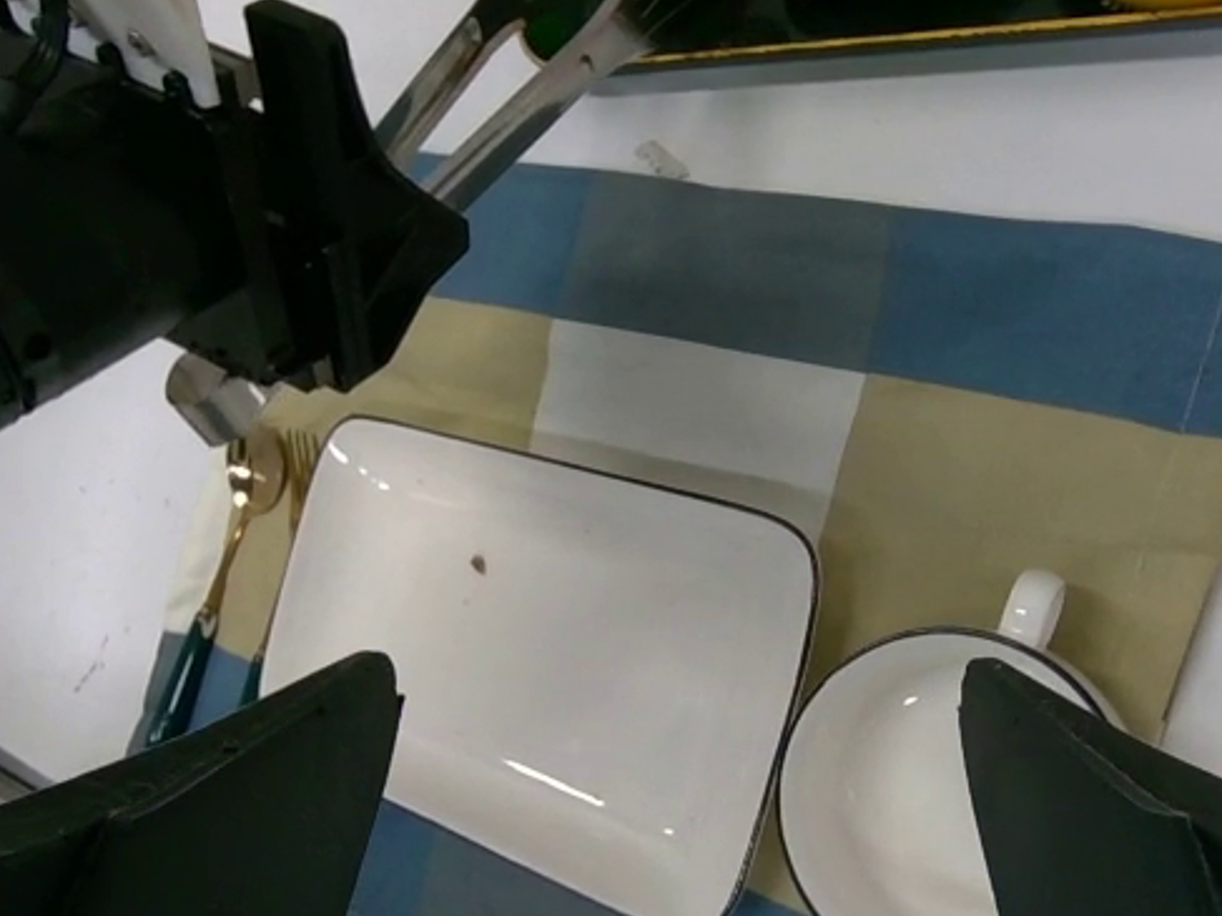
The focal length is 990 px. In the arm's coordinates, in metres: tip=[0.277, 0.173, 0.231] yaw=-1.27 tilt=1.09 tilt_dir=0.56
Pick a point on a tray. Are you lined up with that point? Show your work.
Tray: pixel (922, 6)
Going straight down, the gripper lands at: (978, 694)
Error right in the image ≈ -0.007 m
Error up in the image ≈ 0.257 m
Image right, in the arm's axes = (cos(yaw), sin(yaw)) = (cos(-1.27), sin(-1.27)) = (0.296, -0.955)
Image up, in the arm's axes = (-sin(yaw), cos(yaw)) = (0.955, 0.296)
Move = error right × image right + error up × image up = -0.007 × (0.296, -0.955) + 0.257 × (0.955, 0.296) = (0.243, 0.083) m
Goal = tip + move = (0.277, 0.173) + (0.243, 0.083) = (0.520, 0.256) m
Length of the move = √(0.243² + 0.083²) = 0.257 m
Lined up (within 0.02 m)? 0.257 ≥ 0.02, so no
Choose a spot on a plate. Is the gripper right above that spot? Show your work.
Plate: pixel (593, 633)
Going straight down, the gripper lands at: (978, 694)
Error right in the image ≈ -0.147 m
Error up in the image ≈ 0.025 m
Image right, in the arm's axes = (cos(yaw), sin(yaw)) = (cos(-1.27), sin(-1.27)) = (0.296, -0.955)
Image up, in the arm's axes = (-sin(yaw), cos(yaw)) = (0.955, 0.296)
Move = error right × image right + error up × image up = -0.147 × (0.296, -0.955) + 0.025 × (0.955, 0.296) = (-0.020, 0.148) m
Goal = tip + move = (0.277, 0.173) + (-0.020, 0.148) = (0.257, 0.321) m
Length of the move = √((-0.020)² + 0.148²) = 0.149 m
Lined up (within 0.02 m)? 0.149 ≥ 0.02, so no
